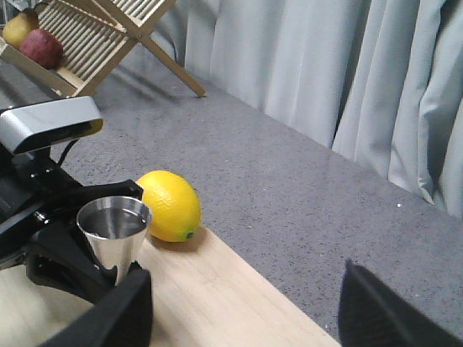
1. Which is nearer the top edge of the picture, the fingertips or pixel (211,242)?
Pixel (211,242) is closer to the top edge than the fingertips.
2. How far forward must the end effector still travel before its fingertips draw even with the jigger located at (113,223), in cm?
That'd be 16.1 cm.
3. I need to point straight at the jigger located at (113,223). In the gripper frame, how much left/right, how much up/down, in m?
Go 0.094 m left and 0.054 m down.
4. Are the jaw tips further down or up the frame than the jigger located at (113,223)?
The jaw tips are further down in the frame.
